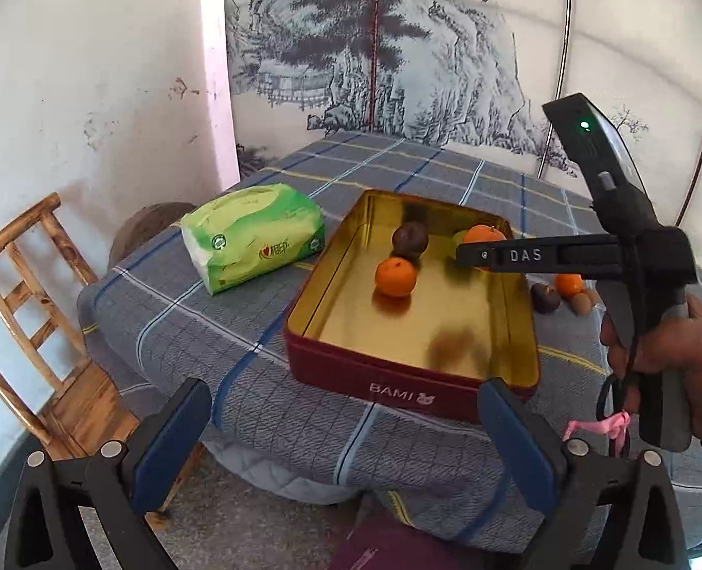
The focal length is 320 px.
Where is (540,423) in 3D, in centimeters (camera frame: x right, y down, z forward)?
(5.4, 3.9, 7.1)

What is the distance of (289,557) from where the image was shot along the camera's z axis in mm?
520

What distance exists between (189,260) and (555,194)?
2.273 ft

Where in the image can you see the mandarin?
(485,233)

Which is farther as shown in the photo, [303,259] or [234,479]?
[234,479]

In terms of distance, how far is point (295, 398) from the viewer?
21.3cm

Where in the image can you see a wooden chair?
(12, 299)

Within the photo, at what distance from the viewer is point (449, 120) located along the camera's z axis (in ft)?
2.419

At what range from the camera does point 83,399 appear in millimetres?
480

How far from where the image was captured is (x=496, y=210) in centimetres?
46.1

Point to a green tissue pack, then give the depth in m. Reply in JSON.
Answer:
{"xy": [252, 242], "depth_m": 0.281}

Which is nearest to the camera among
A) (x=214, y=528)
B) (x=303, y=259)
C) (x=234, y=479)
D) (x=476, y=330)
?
(x=476, y=330)

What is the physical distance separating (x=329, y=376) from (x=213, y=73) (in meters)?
1.096

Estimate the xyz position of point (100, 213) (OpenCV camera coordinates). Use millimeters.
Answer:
(-706, -205, 670)

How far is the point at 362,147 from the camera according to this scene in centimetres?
66.2

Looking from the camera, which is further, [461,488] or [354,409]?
[354,409]

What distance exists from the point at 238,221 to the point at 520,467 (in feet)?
0.942

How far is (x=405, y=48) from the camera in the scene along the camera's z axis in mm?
643

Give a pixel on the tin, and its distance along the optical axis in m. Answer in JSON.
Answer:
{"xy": [398, 387], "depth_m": 0.191}

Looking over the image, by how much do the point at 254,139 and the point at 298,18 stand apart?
0.444 meters

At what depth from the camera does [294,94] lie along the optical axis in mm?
821
